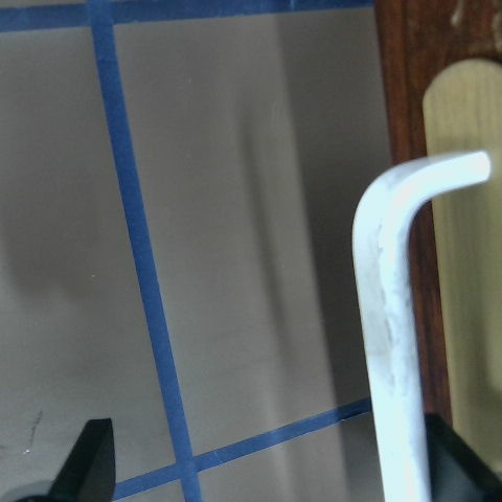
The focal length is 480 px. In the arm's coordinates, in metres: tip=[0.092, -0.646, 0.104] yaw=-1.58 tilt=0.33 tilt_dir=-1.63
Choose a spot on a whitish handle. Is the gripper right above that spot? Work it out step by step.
Whitish handle: at (392, 199)
Spot straight below the gripper: (180, 336)
Offset right in the picture ≈ 0.025 m
Offset up in the picture ≈ 0.074 m
Picture right, in the arm's axes = (cos(yaw), sin(yaw)) = (cos(-1.58), sin(-1.58)) = (-0.009, -1.000)
Picture up, in the arm's axes = (-sin(yaw), cos(yaw)) = (1.000, -0.009)
Move = offset right * picture right + offset up * picture up = 0.025 * (-0.009, -1.000) + 0.074 * (1.000, -0.009) = (0.074, -0.026) m
Target = tip + move = (0.092, -0.646) + (0.074, -0.026) = (0.166, -0.672) m
Length of the move = sqrt(0.074^2 + (-0.026)^2) = 0.078 m
Lined up (within 0.02 m)? 0.078 >= 0.02, so no
